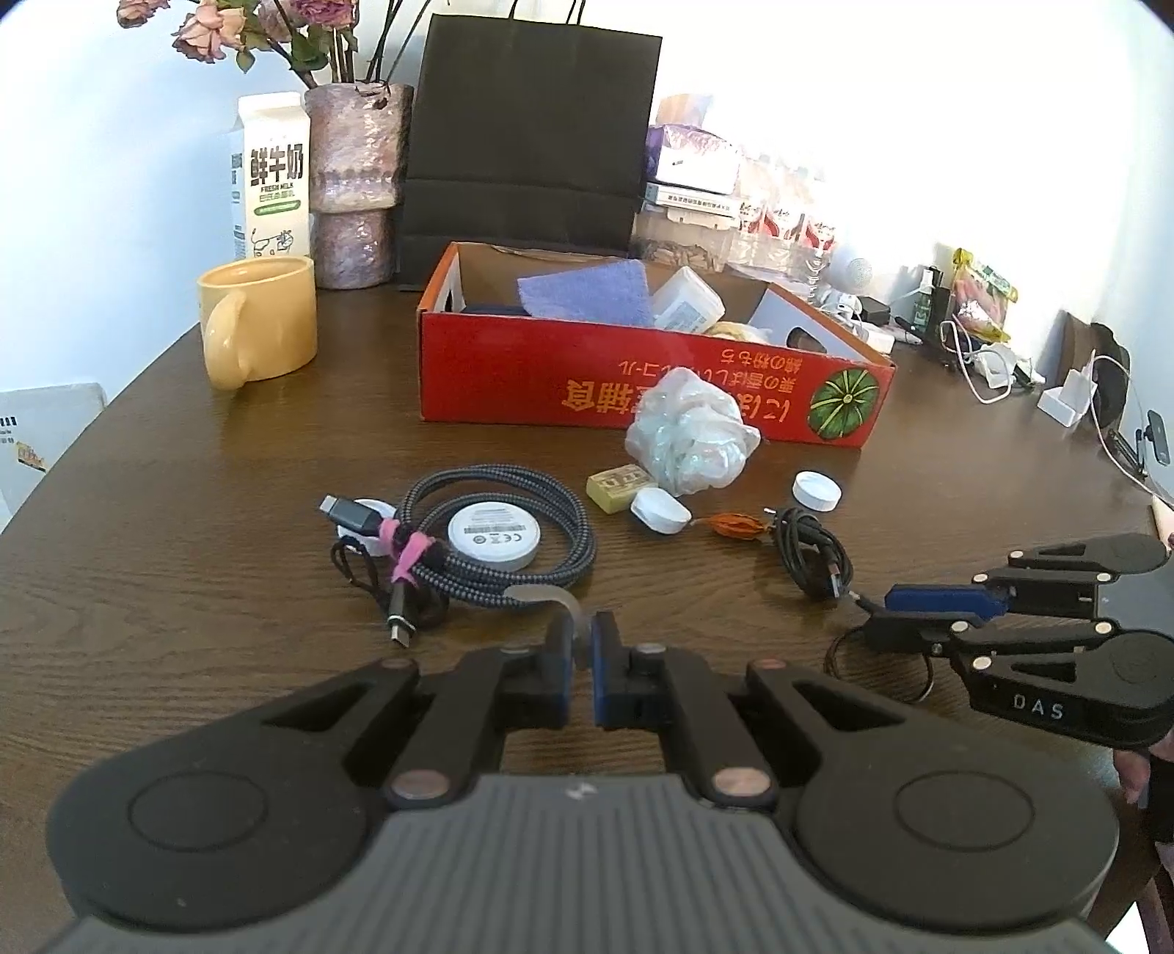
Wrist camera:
If a cloth were dragged sideways across the view toward the left, which would be the final one it met, the white cap near (x=815, y=489) or the yellow mug?
1. the yellow mug
2. the white cap
=> 1. the yellow mug
If rows were numbered upward starting from the bottom edge, which of the white cap near (x=815, y=489) or the yellow mug would be in a higher-numbered row?
1. the white cap
2. the yellow mug
=> 2. the yellow mug
In a horizontally flipped copy of this photo, which side of the white cap near (x=815, y=489) would the yellow mug be on: left or right?
1. right
2. left
=> 1. right
